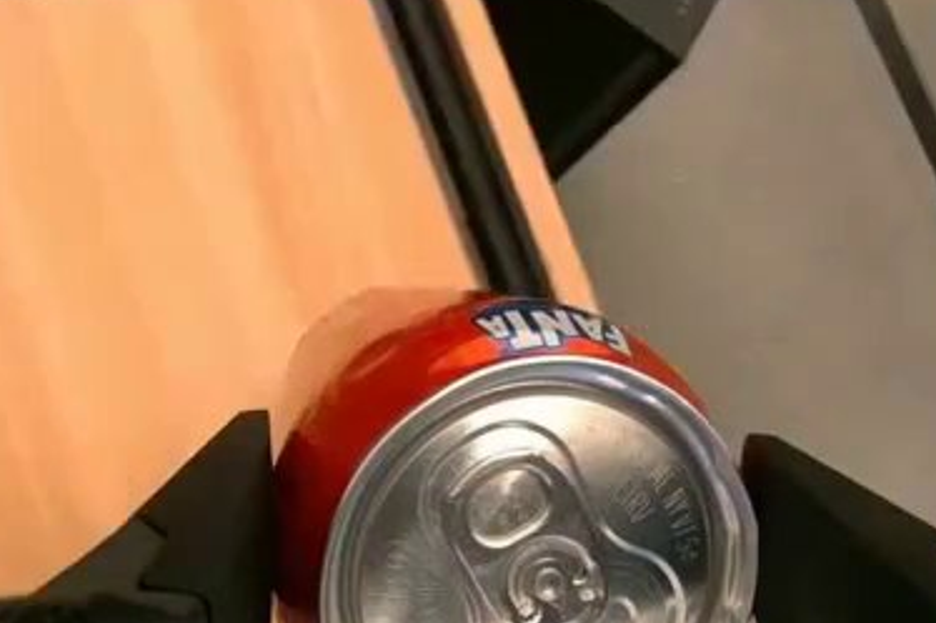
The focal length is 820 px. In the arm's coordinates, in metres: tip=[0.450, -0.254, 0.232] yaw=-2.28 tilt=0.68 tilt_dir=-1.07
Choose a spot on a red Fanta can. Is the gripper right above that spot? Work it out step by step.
Red Fanta can: pixel (509, 549)
Spot straight below the gripper: (534, 477)
Offset right in the image ≈ -0.009 m
Offset up in the image ≈ -0.009 m
Image right, in the arm's axes = (cos(yaw), sin(yaw)) = (cos(-2.28), sin(-2.28)) = (-0.651, -0.759)
Image up, in the arm's axes = (-sin(yaw), cos(yaw)) = (0.759, -0.651)
Move = offset right · image right + offset up · image up = -0.009 · (-0.651, -0.759) + (-0.009) · (0.759, -0.651) = (-0.001, 0.013) m
Target = tip + move = (0.450, -0.254) + (-0.001, 0.013) = (0.449, -0.241) m
Length of the move = √((-0.001)² + 0.013²) = 0.013 m
Lined up (within 0.02 m)? 0.013 < 0.02, so yes
